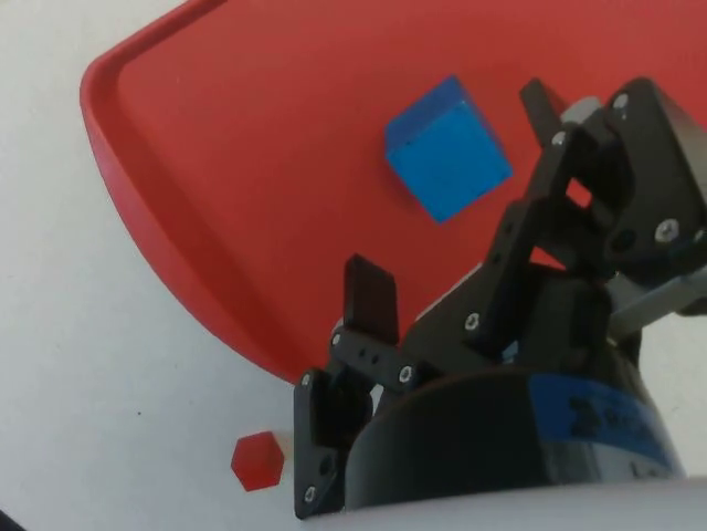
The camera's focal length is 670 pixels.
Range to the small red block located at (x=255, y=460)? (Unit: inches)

20.0 in

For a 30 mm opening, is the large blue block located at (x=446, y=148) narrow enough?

nope

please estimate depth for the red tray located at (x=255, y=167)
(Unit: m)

0.408 m

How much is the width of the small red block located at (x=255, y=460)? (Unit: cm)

4.4 cm

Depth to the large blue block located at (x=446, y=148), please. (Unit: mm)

349 mm

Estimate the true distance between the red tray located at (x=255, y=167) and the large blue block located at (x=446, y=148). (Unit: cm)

12.3 cm

